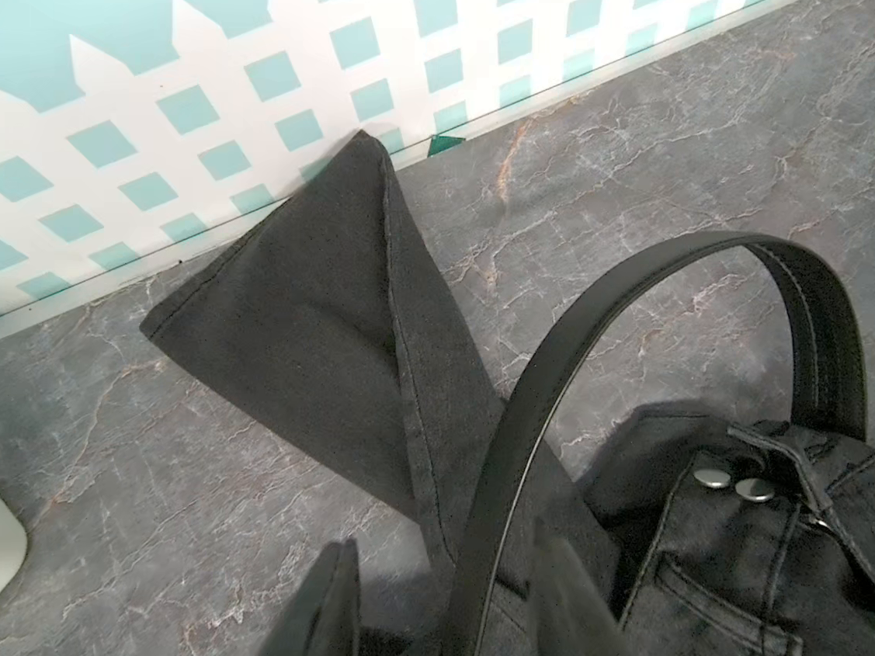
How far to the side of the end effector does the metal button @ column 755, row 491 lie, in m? right by 0.16 m
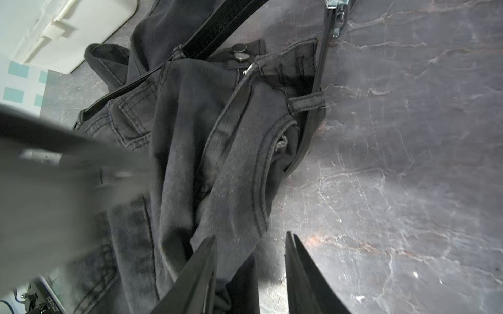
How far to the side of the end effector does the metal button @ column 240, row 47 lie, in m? left by 0.01 m
